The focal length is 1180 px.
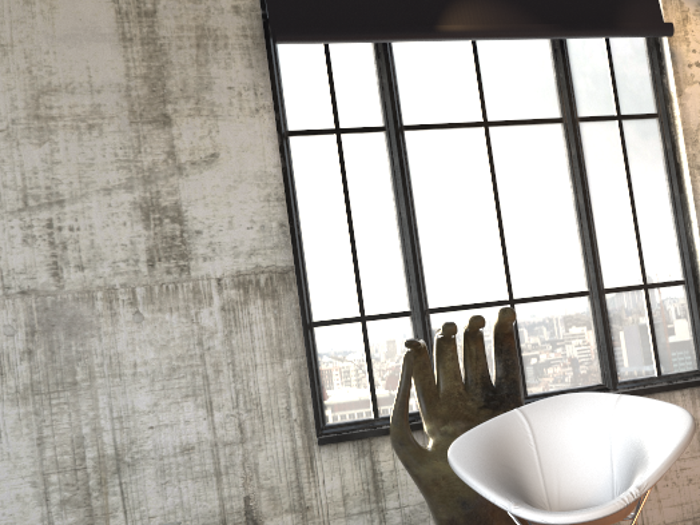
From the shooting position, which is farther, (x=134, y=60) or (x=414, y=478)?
(x=134, y=60)

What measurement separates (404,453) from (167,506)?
119 cm

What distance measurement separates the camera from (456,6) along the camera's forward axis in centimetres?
670

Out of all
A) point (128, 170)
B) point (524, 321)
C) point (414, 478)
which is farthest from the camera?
point (524, 321)

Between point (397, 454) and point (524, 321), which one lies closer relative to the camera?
point (397, 454)

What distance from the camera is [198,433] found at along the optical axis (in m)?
5.96

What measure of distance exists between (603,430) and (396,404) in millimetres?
1031

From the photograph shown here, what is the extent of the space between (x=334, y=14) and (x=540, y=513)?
10.2 ft

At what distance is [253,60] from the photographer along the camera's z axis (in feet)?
20.8

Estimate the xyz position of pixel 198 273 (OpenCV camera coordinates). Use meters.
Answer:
(-0.76, 0.06, 6.08)

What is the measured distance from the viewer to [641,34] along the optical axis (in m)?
6.92

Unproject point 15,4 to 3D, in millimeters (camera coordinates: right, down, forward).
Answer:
(-1631, -1264, 6027)

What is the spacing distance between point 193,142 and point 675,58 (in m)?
3.01

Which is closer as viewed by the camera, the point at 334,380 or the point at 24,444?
the point at 24,444

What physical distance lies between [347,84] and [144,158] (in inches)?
47.9

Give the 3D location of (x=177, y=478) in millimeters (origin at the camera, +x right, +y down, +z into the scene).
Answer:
(-842, 1062, 5897)

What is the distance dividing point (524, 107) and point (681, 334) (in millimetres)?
1659

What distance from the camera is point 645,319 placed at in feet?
22.7

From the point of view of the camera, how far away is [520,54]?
693 centimetres

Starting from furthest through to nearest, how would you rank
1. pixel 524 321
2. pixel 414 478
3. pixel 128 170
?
pixel 524 321
pixel 128 170
pixel 414 478

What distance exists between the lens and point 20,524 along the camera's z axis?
5.67 m

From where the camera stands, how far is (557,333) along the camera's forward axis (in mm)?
6727

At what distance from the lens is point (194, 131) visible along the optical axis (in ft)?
20.3
